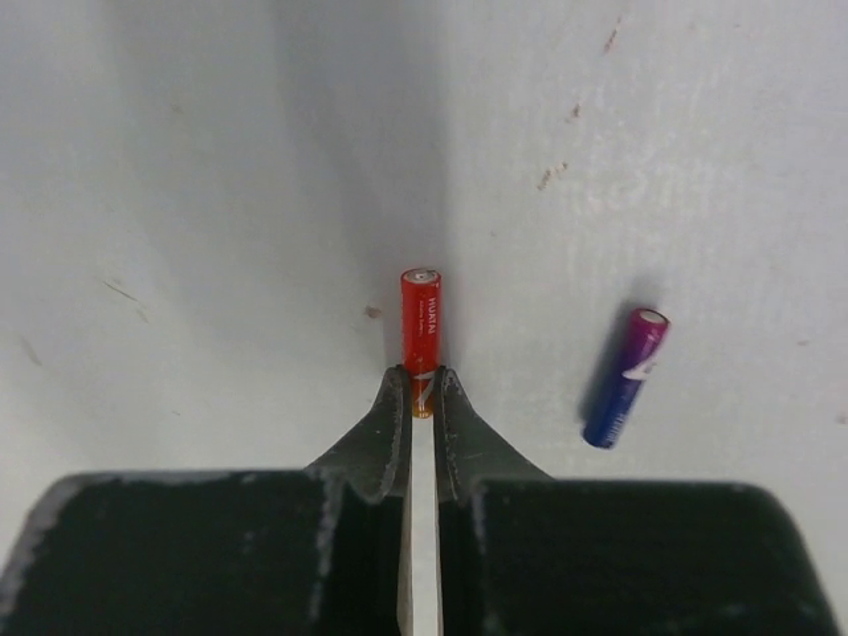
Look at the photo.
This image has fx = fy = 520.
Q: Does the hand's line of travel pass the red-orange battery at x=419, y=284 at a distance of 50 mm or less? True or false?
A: True
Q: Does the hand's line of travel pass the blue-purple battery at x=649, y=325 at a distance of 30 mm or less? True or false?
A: False
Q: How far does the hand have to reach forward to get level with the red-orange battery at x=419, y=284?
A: 0.6 cm
